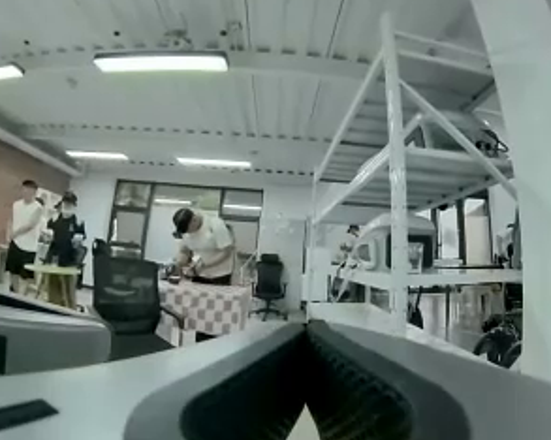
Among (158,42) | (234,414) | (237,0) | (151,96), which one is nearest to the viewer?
(234,414)

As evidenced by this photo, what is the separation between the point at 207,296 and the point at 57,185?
4807mm

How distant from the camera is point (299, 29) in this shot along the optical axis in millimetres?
1993

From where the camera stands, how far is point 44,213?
4662mm

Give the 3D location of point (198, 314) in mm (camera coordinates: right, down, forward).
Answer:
(-616, 760, 2242)

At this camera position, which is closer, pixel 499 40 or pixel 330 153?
pixel 499 40

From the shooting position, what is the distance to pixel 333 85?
2741 millimetres

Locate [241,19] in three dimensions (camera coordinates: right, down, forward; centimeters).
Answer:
(-30.6, -158.4, 193.6)

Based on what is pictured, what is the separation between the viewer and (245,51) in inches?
91.20

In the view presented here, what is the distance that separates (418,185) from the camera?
1245mm

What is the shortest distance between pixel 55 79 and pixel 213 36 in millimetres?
2336

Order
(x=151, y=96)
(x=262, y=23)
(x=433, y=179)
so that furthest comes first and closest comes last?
(x=151, y=96) > (x=262, y=23) > (x=433, y=179)

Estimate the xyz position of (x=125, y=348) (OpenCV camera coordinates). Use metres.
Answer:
(-0.905, 0.785, 1.593)

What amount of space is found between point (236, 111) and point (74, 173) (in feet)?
12.07

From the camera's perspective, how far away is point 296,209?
17.277 ft

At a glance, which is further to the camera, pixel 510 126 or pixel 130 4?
pixel 130 4

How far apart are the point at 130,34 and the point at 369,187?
2493 millimetres

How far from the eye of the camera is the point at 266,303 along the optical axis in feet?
16.72

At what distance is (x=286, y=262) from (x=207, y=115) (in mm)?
2946

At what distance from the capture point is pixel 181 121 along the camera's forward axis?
3.92m

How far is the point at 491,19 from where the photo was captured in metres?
0.76

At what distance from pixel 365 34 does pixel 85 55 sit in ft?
9.01
